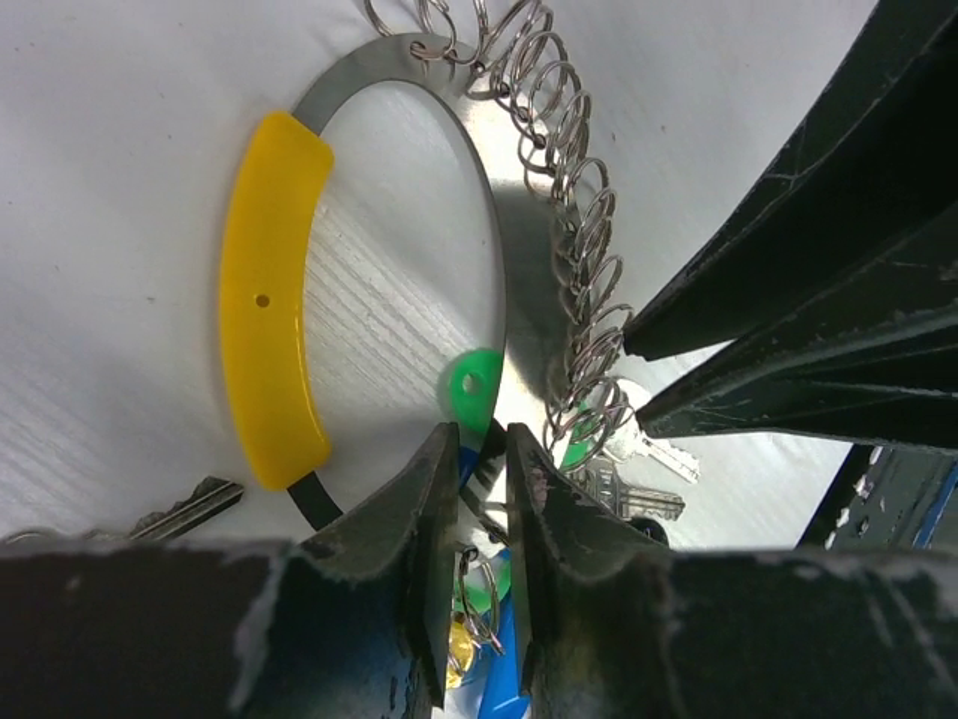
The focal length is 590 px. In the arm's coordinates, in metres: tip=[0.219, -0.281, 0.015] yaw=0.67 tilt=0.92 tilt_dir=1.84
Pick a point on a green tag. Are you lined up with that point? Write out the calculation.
Green tag: at (476, 390)
Spot straight below the gripper: (468, 430)
Offset right in the picture ≈ 0.002 m
Offset up in the picture ≈ 0.011 m
Picture right, in the arm's axes = (cos(yaw), sin(yaw)) = (cos(0.67), sin(0.67)) = (0.784, 0.621)
Picture up, in the arm's axes = (-sin(yaw), cos(yaw)) = (-0.621, 0.784)
Move = offset right × picture right + offset up × picture up = 0.002 × (0.784, 0.621) + 0.011 × (-0.621, 0.784) = (-0.005, 0.010) m
Goal = tip + move = (0.219, -0.281) + (-0.005, 0.010) = (0.214, -0.271) m
Distance to move = √((-0.005)² + 0.010²) = 0.011 m
Lined up (within 0.02 m)? 0.011 < 0.02, so yes
